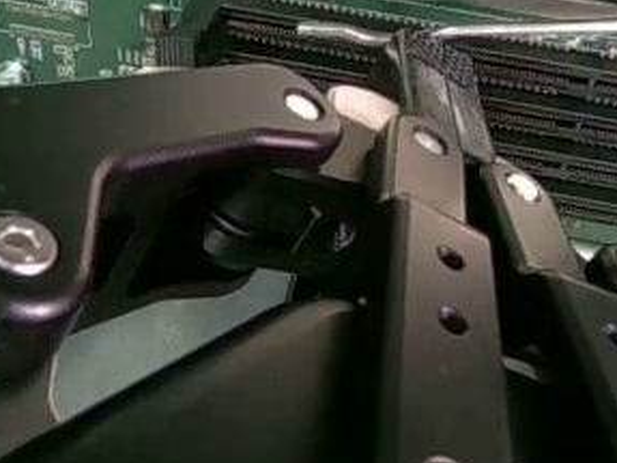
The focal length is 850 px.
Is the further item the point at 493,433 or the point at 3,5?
the point at 3,5

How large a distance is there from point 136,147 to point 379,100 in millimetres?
51

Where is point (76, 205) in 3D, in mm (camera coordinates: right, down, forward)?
(-22, -3, 81)

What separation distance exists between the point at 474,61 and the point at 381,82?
0.94 inches

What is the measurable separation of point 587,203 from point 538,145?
1.8 centimetres

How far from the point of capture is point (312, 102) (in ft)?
0.378

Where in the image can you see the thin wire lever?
[611, 26]

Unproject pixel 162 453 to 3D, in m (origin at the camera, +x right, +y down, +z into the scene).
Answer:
(-0.011, 0.017, 0.068)

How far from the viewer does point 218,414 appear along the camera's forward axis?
73mm

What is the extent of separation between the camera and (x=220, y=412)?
0.073 metres

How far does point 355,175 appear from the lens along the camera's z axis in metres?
0.116

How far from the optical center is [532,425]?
0.293ft

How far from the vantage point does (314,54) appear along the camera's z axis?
0.160 m

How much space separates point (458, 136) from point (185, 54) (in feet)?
0.175

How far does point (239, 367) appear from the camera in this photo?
0.079m

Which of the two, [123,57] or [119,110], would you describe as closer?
[119,110]

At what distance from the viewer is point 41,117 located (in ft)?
0.292

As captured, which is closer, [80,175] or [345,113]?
[80,175]
